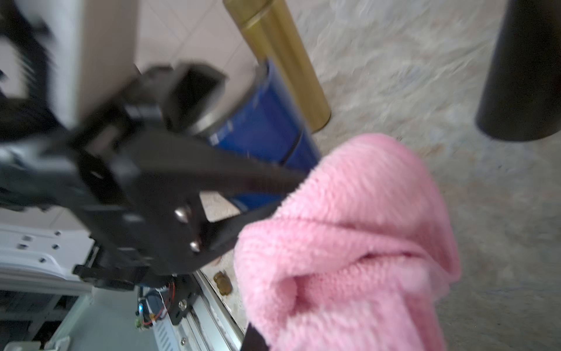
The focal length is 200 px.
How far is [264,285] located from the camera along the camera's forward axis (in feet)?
0.181

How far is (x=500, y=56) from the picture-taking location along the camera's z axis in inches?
6.52

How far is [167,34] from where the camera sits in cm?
55.3

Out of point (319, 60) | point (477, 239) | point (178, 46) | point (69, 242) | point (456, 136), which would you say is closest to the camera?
point (477, 239)

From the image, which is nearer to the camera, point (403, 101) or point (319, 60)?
point (403, 101)

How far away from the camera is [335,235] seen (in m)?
0.053

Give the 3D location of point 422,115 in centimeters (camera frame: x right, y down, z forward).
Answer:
(21.0, -9.2, 27.2)

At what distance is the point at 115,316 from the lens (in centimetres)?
46.5

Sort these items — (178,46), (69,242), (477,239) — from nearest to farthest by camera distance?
(477,239) < (69,242) < (178,46)

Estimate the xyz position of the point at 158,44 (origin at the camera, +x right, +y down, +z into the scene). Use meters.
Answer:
(-0.316, -0.367, 0.547)

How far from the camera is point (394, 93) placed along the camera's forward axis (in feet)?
1.024

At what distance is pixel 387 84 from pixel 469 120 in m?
0.131

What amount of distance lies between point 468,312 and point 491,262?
47mm

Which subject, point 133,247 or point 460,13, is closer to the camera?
point 133,247

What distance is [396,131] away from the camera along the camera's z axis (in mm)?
283

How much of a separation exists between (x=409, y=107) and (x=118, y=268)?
49.8 centimetres

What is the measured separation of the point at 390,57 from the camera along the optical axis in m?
0.349

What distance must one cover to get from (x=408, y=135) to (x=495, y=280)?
0.172 meters

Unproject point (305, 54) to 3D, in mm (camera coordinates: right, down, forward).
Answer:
(49, -181, 289)

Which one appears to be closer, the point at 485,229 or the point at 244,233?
the point at 244,233

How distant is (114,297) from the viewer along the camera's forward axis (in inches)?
19.95

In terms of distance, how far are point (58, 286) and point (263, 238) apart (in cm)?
80.5
